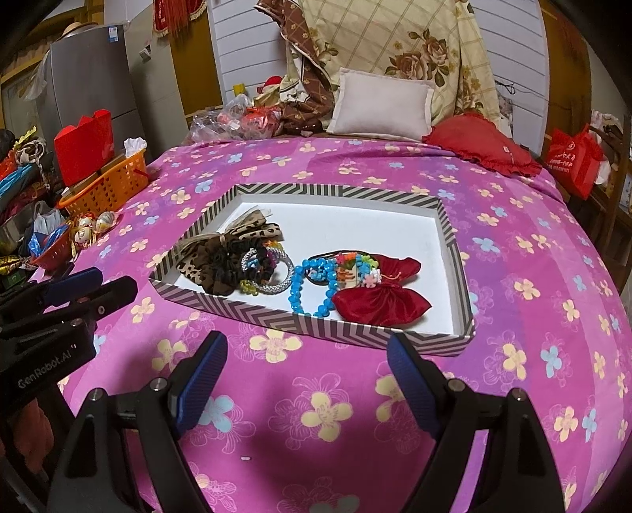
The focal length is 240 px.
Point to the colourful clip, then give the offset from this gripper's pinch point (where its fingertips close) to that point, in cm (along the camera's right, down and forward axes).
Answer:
[357,270], offset (5.2, -3.5, 11.4)

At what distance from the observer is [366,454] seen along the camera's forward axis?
0.132 metres

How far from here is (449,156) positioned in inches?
21.06

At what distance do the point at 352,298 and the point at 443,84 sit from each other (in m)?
1.068

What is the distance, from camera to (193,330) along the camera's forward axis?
8.89 inches

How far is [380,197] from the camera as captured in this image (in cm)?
32.7

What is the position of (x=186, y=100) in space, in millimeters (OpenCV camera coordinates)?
(-756, -1084, 1120)

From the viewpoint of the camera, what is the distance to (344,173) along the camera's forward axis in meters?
0.462

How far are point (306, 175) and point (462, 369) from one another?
0.437 meters

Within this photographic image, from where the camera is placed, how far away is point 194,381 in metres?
0.076

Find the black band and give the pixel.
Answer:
(334, 253)

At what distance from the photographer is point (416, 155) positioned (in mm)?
522

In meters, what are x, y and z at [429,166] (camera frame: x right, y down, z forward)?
(0.291, -0.242, 0.477)

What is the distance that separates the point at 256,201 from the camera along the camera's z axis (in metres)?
0.391

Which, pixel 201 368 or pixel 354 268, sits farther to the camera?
pixel 354 268

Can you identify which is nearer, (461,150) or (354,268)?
(354,268)

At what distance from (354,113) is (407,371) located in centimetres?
96.6

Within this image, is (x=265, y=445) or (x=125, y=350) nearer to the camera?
(x=265, y=445)

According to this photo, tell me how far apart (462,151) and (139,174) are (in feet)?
3.146
